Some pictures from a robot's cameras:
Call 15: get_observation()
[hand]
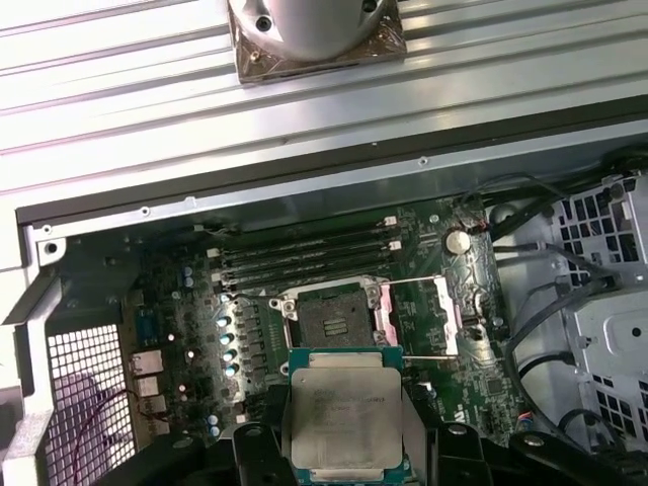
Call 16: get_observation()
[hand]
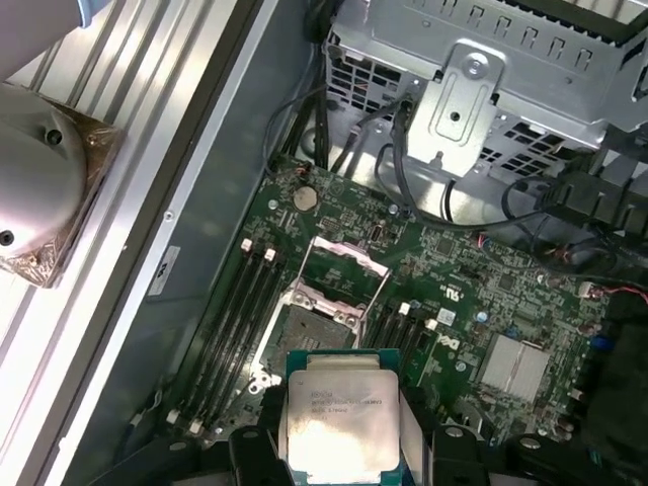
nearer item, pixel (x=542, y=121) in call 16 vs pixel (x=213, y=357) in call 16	pixel (x=542, y=121) in call 16
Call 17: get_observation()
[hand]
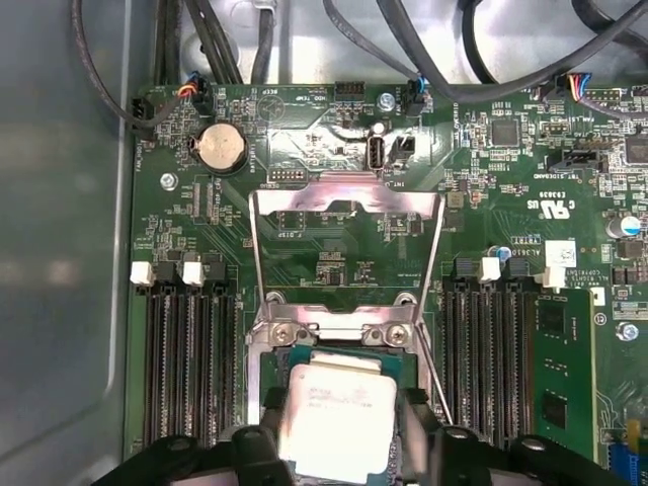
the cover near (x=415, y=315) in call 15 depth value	33.6 cm
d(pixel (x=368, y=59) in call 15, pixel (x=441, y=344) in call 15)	26.2 cm
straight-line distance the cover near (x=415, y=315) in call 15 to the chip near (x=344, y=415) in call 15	19.5 cm
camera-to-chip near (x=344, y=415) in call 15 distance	15.4 cm
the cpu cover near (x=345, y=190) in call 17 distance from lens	17.3 cm
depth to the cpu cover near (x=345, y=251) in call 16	28.7 cm
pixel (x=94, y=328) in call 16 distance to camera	18.5 cm
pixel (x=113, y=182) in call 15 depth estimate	37.1 cm
